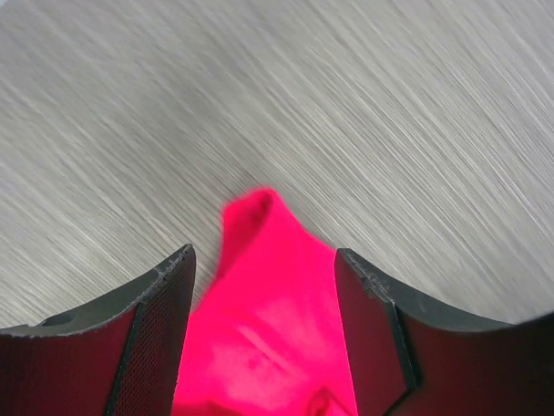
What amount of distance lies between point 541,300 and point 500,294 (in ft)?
0.150

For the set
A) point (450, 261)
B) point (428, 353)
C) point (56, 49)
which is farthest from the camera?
point (450, 261)

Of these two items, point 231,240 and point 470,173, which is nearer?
point 231,240

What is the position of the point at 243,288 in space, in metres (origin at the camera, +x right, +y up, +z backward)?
(-0.022, -0.054, -0.240)

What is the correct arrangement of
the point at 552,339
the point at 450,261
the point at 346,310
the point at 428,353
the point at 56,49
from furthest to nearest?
the point at 450,261 > the point at 56,49 > the point at 346,310 > the point at 428,353 > the point at 552,339

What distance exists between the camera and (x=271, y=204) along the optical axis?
0.808ft

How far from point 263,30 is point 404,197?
16.2 cm

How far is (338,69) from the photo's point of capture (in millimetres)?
267

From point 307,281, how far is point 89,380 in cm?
20.0

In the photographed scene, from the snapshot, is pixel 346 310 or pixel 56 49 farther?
pixel 56 49

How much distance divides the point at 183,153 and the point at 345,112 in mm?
123

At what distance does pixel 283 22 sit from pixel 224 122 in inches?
3.35

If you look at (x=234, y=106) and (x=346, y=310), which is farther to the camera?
(x=234, y=106)

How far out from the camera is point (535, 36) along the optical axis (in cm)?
31.1

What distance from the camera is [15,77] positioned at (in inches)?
8.51

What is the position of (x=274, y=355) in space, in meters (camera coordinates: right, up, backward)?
(-0.002, -0.101, -0.243)

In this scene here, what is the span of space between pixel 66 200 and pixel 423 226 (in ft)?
0.847

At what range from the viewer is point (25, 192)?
217 millimetres

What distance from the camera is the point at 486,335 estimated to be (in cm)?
4.8

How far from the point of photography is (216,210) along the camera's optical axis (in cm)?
24.6

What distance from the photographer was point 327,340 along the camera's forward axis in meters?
0.256

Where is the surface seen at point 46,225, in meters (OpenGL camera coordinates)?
(-0.144, -0.011, -0.220)

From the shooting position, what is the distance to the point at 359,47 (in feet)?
0.888
